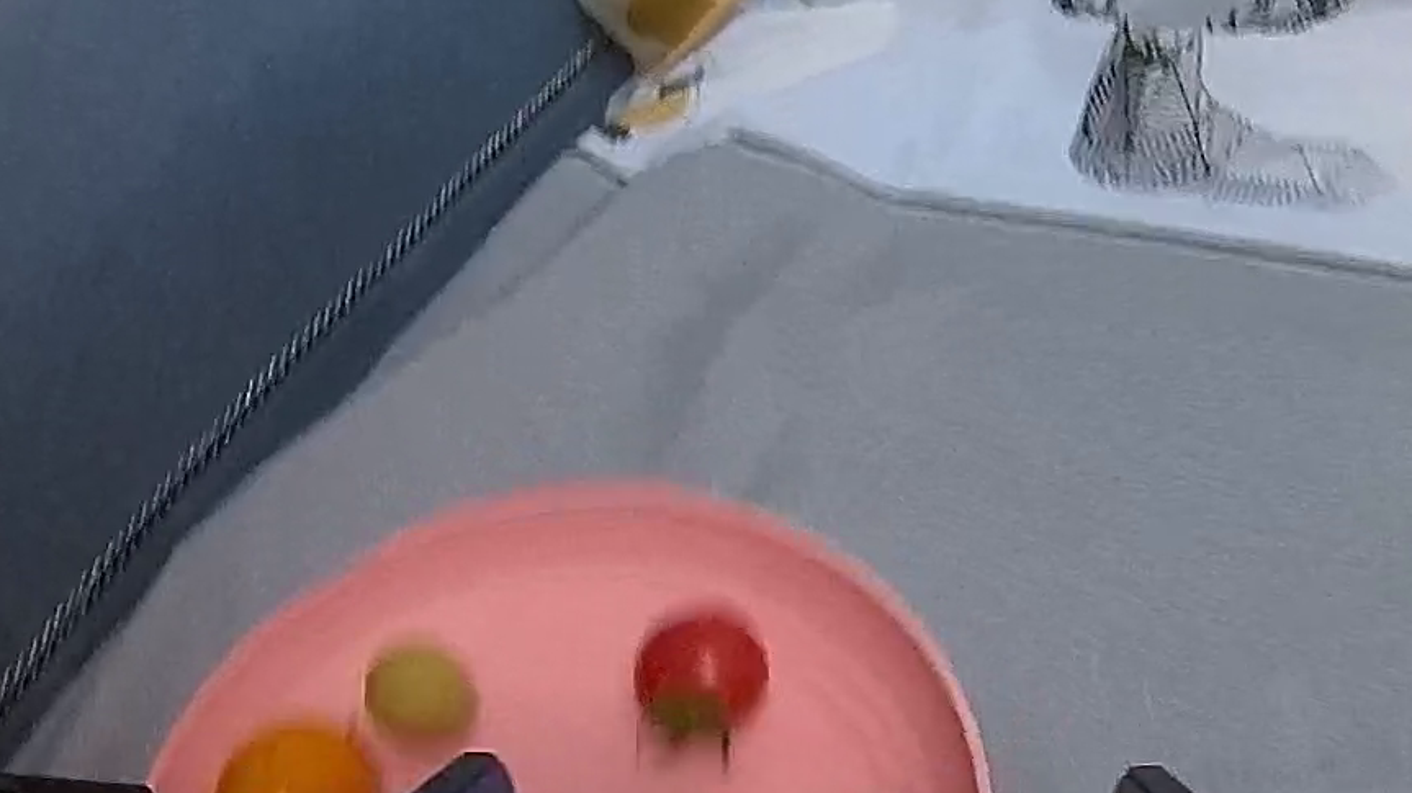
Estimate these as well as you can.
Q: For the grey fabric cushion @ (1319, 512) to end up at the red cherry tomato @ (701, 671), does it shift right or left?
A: Left
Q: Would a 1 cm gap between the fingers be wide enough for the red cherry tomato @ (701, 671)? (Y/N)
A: N
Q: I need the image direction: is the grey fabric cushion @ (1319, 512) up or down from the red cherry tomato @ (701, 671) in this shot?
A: Up
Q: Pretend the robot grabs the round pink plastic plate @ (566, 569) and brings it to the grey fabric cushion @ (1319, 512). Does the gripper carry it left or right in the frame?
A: Right
